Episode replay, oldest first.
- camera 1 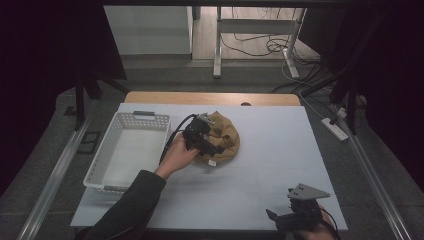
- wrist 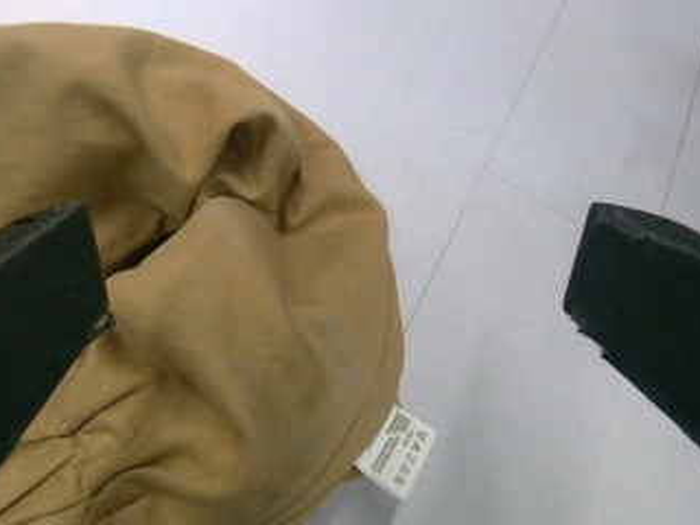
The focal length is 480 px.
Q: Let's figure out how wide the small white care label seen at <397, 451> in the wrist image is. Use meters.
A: Approx. 0.015 m.
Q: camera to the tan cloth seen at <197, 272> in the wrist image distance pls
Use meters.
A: Approx. 0.132 m.
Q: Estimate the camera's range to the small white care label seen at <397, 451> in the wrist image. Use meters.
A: Approx. 0.144 m.
